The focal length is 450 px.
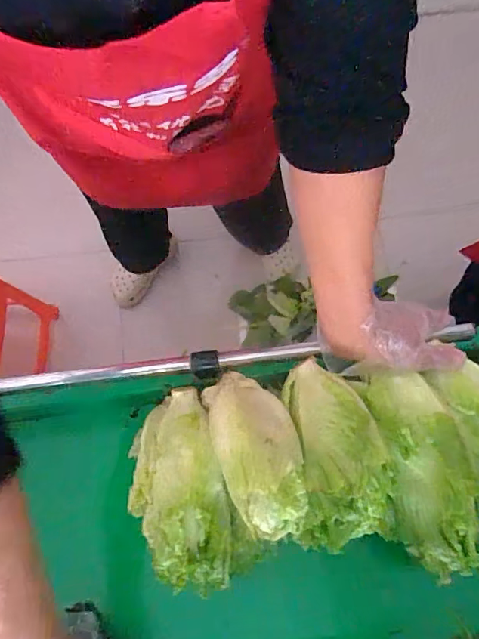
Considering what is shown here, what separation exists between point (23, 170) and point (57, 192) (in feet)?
0.323

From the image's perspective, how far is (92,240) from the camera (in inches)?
50.98

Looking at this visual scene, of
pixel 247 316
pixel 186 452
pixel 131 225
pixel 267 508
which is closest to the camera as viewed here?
pixel 267 508

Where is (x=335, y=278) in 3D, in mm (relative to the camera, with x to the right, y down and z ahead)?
(88, -38, 414)

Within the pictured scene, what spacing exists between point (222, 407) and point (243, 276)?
90.6 centimetres

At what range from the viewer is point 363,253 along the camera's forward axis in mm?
398

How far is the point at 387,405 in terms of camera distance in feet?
1.438

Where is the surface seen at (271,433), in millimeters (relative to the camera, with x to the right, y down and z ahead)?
(30, 107, 426)

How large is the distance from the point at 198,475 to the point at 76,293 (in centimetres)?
96.6

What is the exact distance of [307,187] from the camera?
1.254ft

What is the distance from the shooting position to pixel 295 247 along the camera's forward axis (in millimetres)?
1357

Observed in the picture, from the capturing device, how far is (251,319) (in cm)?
109.1

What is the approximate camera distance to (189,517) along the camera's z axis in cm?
40.6

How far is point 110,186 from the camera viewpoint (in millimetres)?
729

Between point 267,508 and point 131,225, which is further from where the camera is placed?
point 131,225

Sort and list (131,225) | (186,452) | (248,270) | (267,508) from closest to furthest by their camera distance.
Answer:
(267,508) → (186,452) → (131,225) → (248,270)

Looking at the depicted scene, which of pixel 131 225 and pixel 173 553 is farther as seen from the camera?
pixel 131 225

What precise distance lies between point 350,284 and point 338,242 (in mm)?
41

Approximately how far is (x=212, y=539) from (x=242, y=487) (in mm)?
71

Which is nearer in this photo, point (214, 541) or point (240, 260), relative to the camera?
point (214, 541)

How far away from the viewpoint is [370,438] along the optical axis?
0.411 metres

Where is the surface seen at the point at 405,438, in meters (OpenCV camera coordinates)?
(0.149, 0.107, 0.408)

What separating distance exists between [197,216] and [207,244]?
0.089 meters
